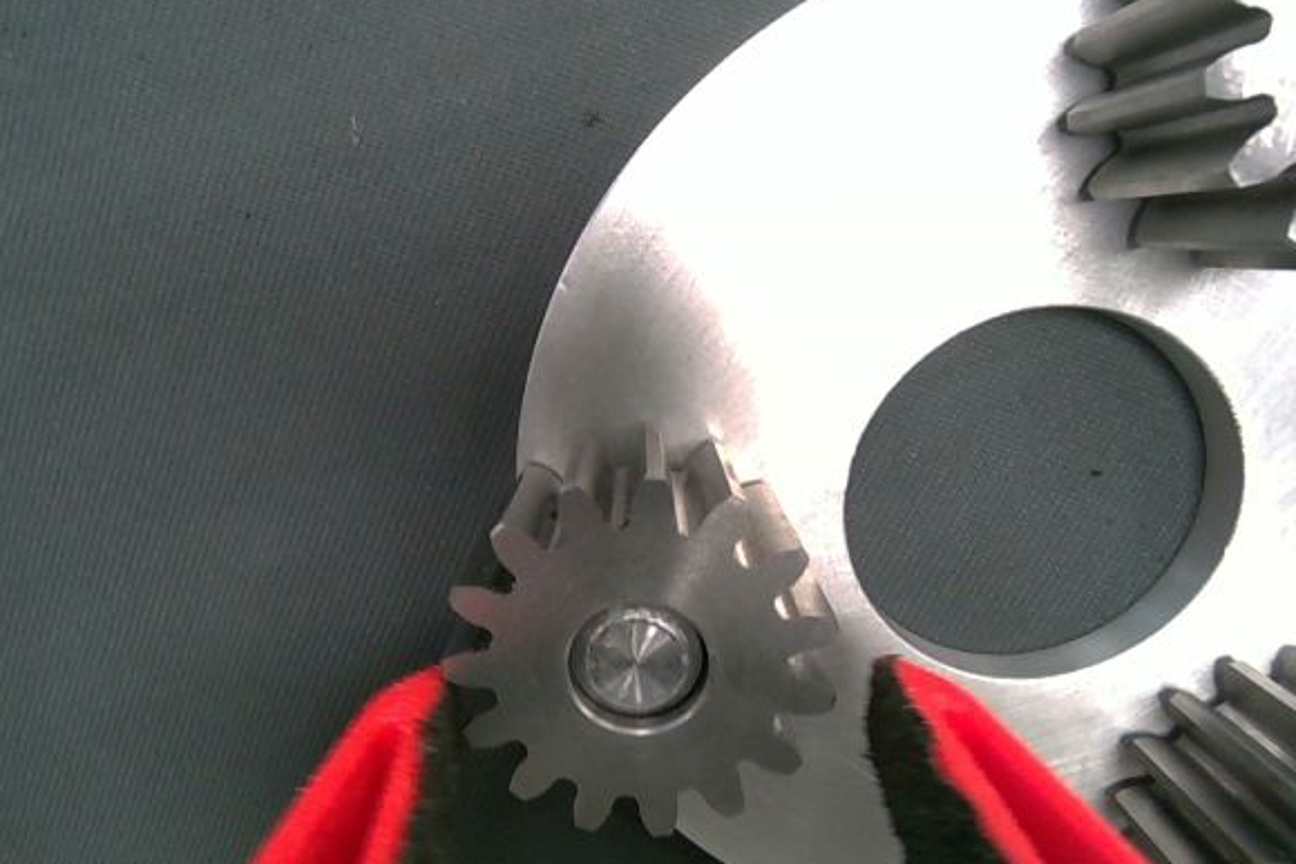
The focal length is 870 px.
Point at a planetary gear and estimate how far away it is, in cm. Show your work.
Pixel: (662, 624)
Opposite edges: (482, 689), (808, 577)
Size in pixels = sqrt((808 - 482)^2 + (689 - 577)^2) = 345 px
Physical size ≈ 3.5 cm
Depth = focal length * physical size / size in pixels = 870 * 3.5 / 345 = 8.8 cm
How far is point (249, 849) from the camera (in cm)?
13.9
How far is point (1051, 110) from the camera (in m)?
0.10
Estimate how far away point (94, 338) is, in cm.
11.9
